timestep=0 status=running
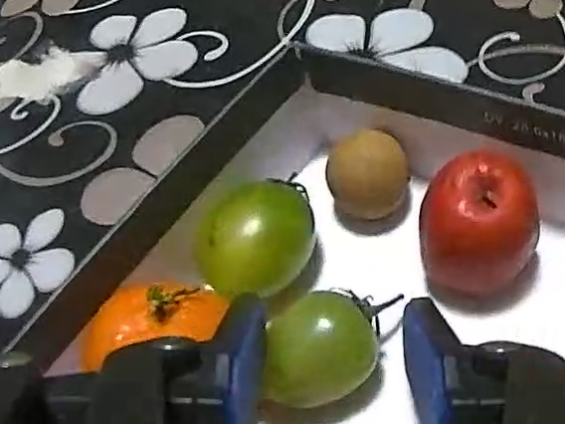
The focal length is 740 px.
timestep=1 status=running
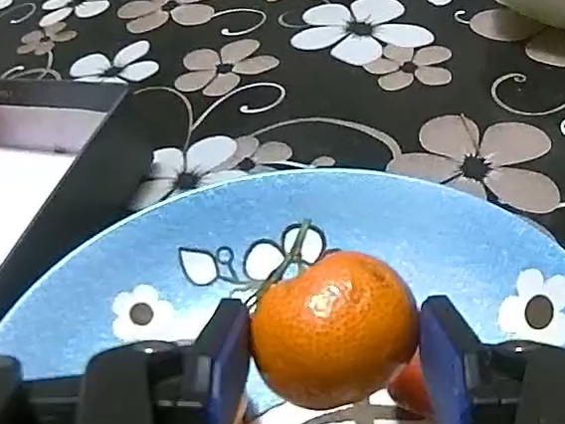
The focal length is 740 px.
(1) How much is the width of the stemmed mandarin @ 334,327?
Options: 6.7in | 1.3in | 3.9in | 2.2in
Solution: 1.3in
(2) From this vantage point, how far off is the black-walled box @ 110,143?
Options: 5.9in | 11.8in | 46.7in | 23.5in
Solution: 11.8in
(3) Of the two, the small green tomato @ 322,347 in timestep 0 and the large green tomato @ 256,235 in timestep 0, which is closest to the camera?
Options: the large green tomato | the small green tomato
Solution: the small green tomato
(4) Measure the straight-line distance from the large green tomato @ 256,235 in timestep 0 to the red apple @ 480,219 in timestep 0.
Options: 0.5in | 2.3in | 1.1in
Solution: 2.3in
